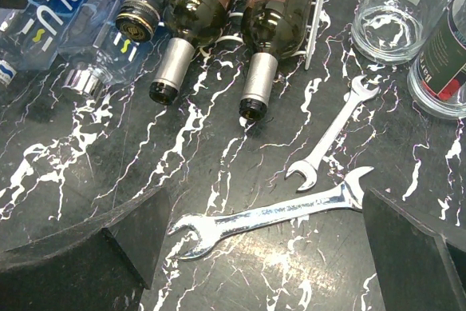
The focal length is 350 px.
On the horizontal axis of the image, the gripper is positioned relative to the wine bottle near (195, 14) on the right.
From the jaws, the ribbed black cap near (141, 10) is off to the left as seen in the photo.
